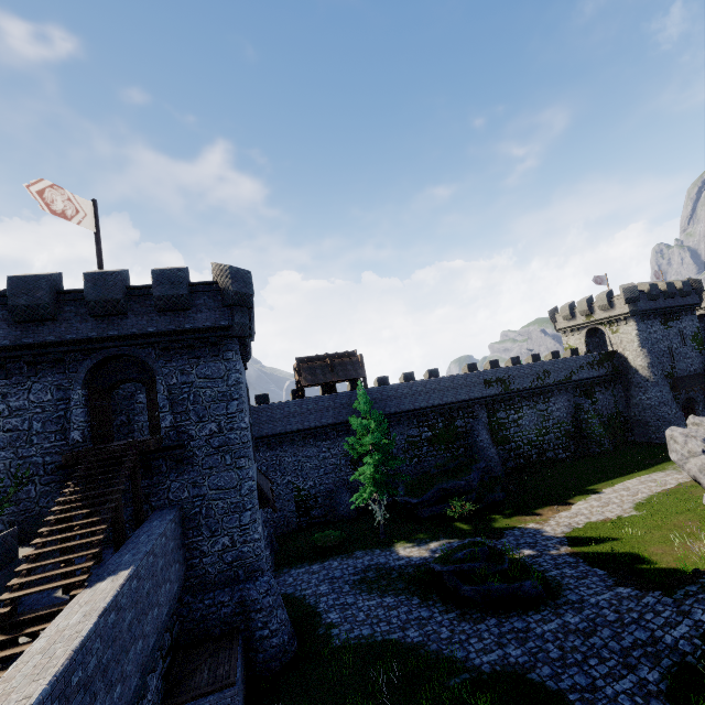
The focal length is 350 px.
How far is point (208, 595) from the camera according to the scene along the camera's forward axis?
14.8 m

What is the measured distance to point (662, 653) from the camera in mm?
11320

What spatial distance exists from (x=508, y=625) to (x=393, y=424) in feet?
63.9

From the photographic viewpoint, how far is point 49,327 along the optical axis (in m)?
14.3

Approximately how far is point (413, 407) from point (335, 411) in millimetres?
7527

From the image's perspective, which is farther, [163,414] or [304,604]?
[304,604]

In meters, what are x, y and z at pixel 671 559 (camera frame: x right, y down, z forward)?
(14.98, 9.70, 16.56)

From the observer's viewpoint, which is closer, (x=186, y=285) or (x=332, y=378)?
(x=186, y=285)

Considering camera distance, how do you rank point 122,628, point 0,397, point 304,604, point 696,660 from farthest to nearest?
1. point 304,604
2. point 0,397
3. point 696,660
4. point 122,628

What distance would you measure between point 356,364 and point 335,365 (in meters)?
2.02

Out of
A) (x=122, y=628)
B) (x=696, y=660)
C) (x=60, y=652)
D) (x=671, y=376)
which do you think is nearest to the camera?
(x=60, y=652)

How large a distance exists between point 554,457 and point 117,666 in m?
39.7

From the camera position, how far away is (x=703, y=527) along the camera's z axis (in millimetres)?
18281

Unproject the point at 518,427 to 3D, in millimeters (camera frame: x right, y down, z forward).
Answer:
(17122, 7793, 36406)

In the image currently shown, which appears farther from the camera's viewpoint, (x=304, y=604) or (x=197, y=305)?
(x=304, y=604)

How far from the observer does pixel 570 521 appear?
22.5m

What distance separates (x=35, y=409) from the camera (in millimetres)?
14250

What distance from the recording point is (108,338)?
48.8 feet

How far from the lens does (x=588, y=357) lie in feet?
129

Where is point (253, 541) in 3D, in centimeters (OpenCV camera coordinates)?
(-439, 842, 1571)

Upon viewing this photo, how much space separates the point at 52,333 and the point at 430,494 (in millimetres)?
24965

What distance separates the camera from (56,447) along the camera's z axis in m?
14.3

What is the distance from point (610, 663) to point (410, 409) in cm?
2220
